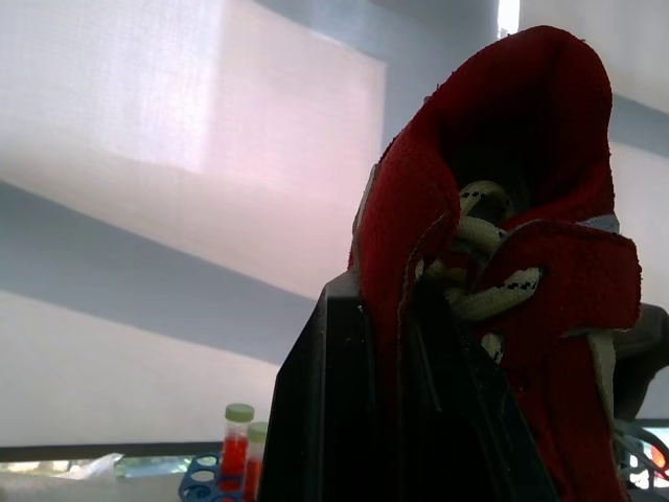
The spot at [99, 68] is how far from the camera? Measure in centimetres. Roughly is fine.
I'd estimate 47 centimetres.
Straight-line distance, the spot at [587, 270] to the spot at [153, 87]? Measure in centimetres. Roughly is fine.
roughly 53 centimetres
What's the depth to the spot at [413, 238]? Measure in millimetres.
70 millimetres.
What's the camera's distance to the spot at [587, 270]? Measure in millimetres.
Its depth is about 82 millimetres.
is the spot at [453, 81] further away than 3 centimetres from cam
yes
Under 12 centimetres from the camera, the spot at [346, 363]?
yes
